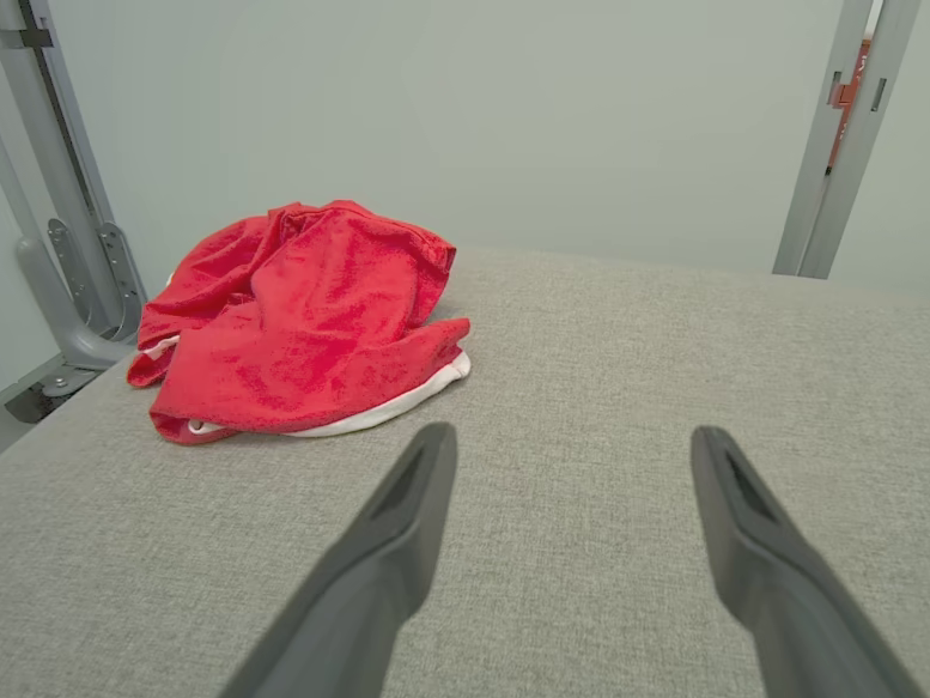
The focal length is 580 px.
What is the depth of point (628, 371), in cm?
32.9
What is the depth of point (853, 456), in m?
0.278
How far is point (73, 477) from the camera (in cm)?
25.8
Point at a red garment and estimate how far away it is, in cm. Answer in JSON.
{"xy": [291, 339], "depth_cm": 29.0}
